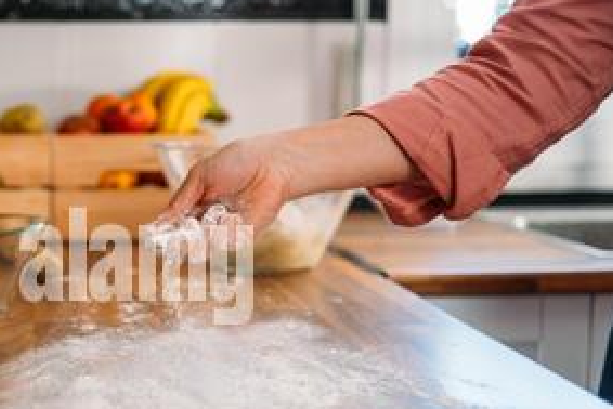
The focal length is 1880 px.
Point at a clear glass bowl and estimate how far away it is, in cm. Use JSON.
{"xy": [289, 226], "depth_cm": 223.4}
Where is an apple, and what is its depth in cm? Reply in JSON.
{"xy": [131, 115], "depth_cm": 256.4}
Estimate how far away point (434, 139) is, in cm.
191.4
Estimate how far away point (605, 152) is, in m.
2.883
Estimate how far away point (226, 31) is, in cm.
281.1
